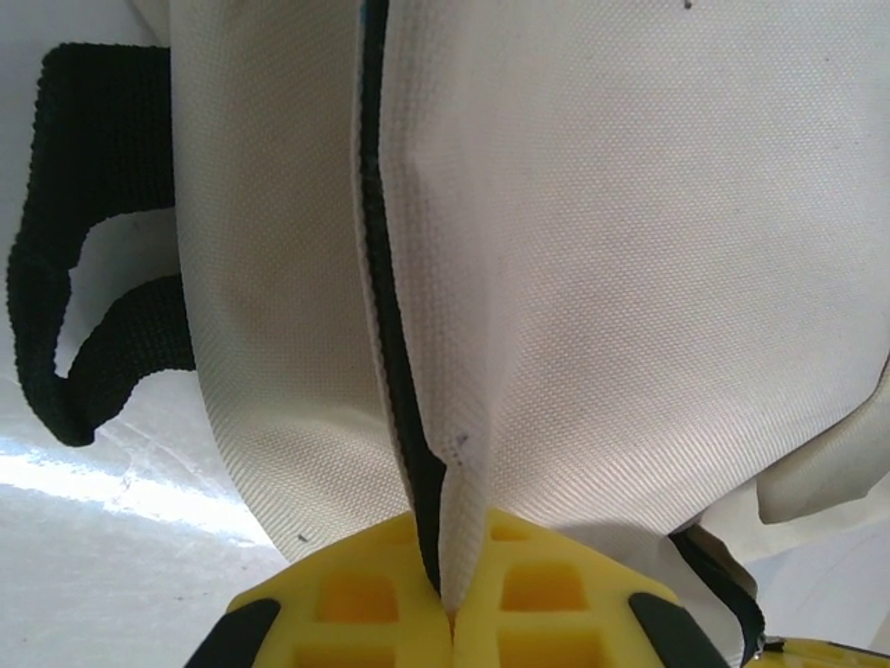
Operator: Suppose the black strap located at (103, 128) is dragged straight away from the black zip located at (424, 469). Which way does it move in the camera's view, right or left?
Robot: Left.
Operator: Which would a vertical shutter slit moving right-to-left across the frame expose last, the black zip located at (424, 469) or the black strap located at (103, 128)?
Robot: The black strap.
